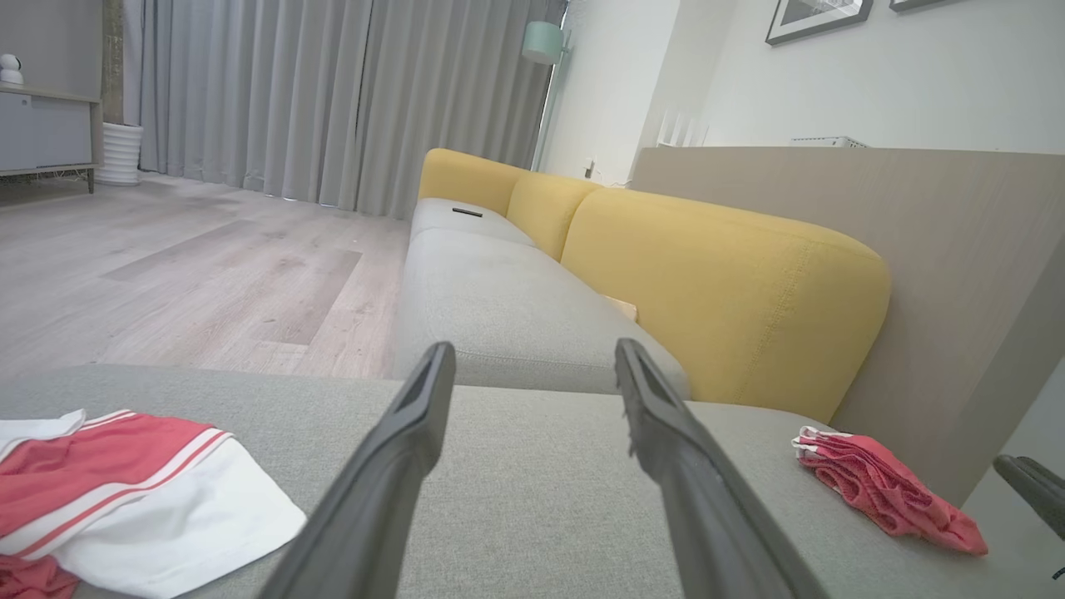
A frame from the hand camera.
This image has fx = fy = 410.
- i need the depth for the yellow backrest at (x=755, y=289)
(a) 2323 mm
(b) 782 mm
(c) 1616 mm
(d) 1124 mm
- b
- The pale green lamp shade or the garment at (x=852, y=462): which one is farther away from the camera?
(a) the pale green lamp shade
(b) the garment
- a
- Can I get the width of the garment at (x=852, y=462)?
(a) 107 mm
(b) 64 mm
(c) 38 mm
(d) 22 mm
- b
